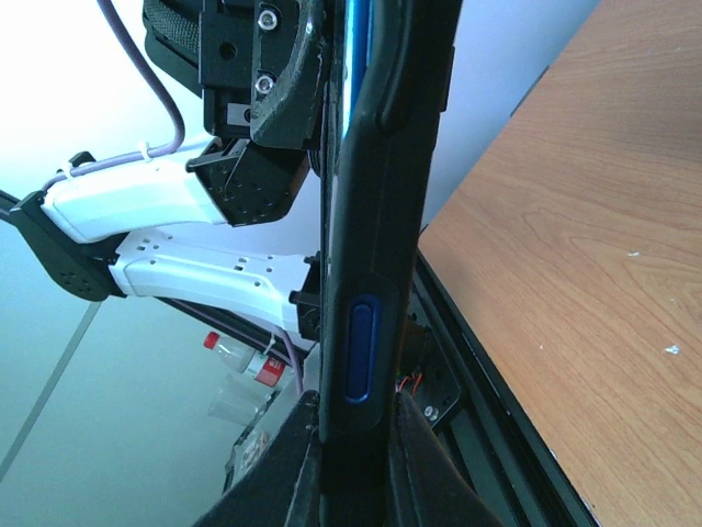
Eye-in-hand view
(1) What's the z-distance of point <226, 295> from the camera? [inches] Answer in a sentence.
Solution: Point <226, 295> sits 16.2 in from the camera.
(2) How far away does the case at <389, 209> sit from the point where this was shot? [inches] Answer in a sentence.
Solution: Looking through the camera, the case at <389, 209> is about 2.3 in away.
(3) how far away is point <54, 194> from the camera in this shot
[inches] Answer in a sentence.
Solution: Seen from the camera, point <54, 194> lies at a depth of 14.2 in.
(4) Ranking point <116, 188> and point <634, 321> by distance from the camera, which comes out farther? Answer in a sentence.
Solution: Measured from the camera, the farther of point <116, 188> and point <634, 321> is point <116, 188>.
(5) How far away from the viewer does point <151, 306> sit? [inches] Answer in a sentence.
Solution: The camera is separated from point <151, 306> by 34.2 in.
(6) What is the true 3D distance from point <634, 321> to the case at <389, 209>? [inches] Answer in a sentence.
Solution: From point <634, 321> to the case at <389, 209> it is 11.2 in.
